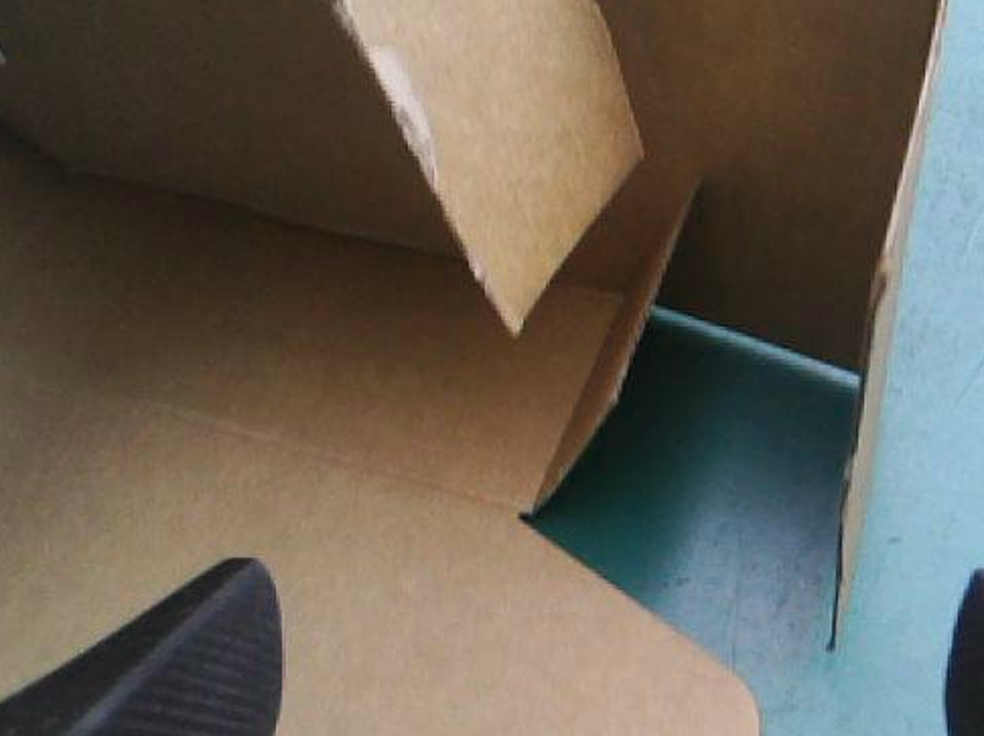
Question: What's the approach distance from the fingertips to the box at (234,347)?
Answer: 0.27 m

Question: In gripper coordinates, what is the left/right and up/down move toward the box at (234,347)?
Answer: 0.15 m to the left, then 0.06 m down

